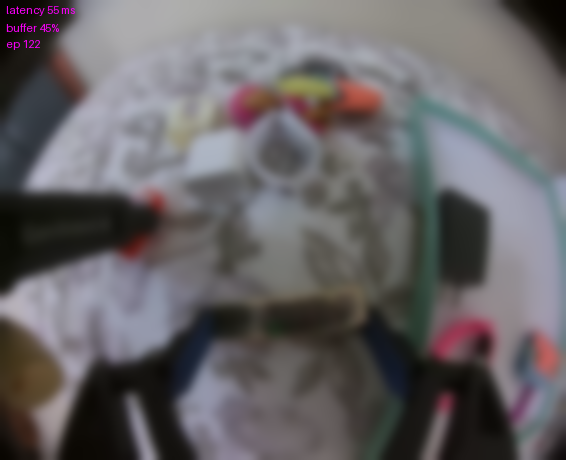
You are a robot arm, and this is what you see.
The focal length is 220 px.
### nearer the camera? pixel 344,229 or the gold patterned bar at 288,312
the gold patterned bar at 288,312

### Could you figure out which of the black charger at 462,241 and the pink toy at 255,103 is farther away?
the pink toy

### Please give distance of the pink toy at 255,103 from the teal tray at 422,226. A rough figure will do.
roughly 0.14 m

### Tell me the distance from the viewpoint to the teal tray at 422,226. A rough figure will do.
roughly 0.11 m

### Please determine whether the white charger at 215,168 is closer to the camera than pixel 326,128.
yes

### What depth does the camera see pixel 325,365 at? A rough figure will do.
roughly 0.11 m

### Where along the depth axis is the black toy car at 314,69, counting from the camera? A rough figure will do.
roughly 0.16 m

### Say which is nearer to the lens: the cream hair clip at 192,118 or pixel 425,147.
pixel 425,147

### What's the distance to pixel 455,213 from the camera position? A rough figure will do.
roughly 0.10 m

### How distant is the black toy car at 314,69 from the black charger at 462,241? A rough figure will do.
roughly 0.20 m

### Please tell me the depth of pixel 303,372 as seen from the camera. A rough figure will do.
roughly 0.11 m

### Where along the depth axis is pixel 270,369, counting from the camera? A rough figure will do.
roughly 0.11 m

